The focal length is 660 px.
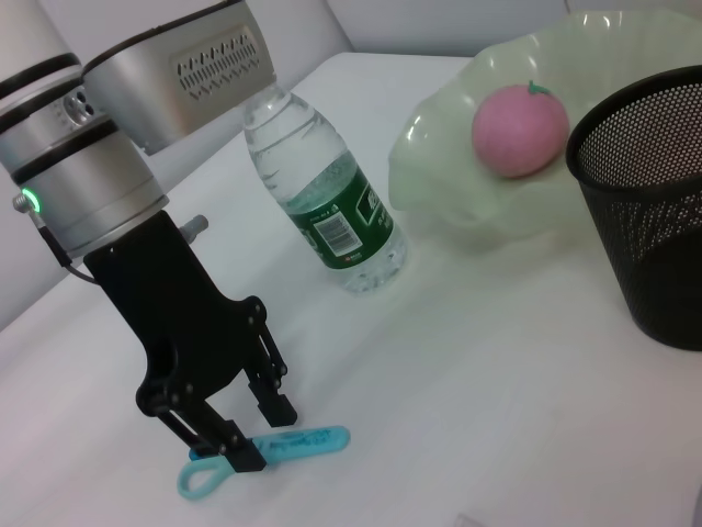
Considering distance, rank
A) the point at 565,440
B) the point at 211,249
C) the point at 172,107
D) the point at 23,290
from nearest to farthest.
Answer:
the point at 172,107
the point at 565,440
the point at 211,249
the point at 23,290

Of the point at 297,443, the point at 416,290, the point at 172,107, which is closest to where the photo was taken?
the point at 172,107

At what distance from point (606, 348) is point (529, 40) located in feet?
0.897

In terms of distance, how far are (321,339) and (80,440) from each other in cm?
22.1

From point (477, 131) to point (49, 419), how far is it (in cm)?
43.0

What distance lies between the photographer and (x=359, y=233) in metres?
0.444

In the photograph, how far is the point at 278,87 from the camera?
0.411m

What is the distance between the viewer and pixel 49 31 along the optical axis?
30.0 centimetres

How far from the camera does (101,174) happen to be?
302mm

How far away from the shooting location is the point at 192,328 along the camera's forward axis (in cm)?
33.1

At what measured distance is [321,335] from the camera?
468mm

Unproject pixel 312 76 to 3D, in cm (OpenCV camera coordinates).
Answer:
(-6.1, -24.9, 87.8)

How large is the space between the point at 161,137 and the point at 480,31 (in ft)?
1.510

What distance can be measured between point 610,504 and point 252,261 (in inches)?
15.25

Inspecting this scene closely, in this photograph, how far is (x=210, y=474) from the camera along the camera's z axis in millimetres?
423

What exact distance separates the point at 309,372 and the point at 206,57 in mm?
228

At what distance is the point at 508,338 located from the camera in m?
0.379

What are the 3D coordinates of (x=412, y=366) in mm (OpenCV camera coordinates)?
(33, 61, 401)

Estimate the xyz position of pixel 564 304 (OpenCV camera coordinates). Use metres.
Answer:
(0.116, 0.022, 0.375)

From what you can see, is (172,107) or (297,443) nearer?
(172,107)

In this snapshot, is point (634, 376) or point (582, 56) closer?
point (634, 376)

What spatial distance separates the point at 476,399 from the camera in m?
0.359

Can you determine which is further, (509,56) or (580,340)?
(509,56)
